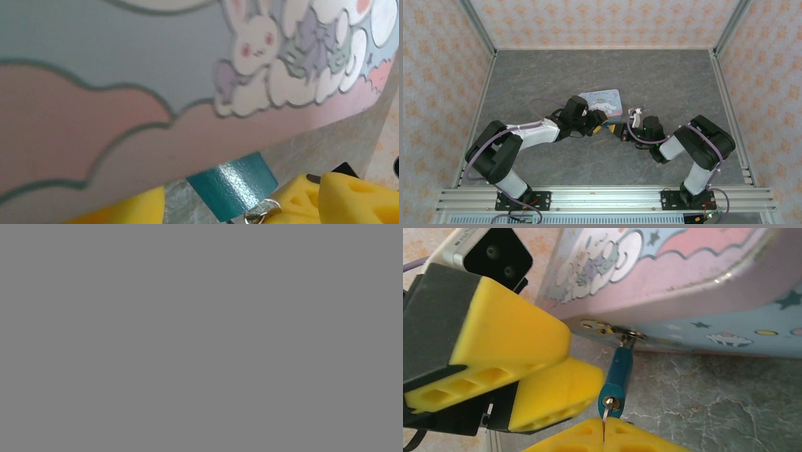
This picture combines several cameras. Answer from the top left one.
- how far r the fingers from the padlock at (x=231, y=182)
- 0.4cm
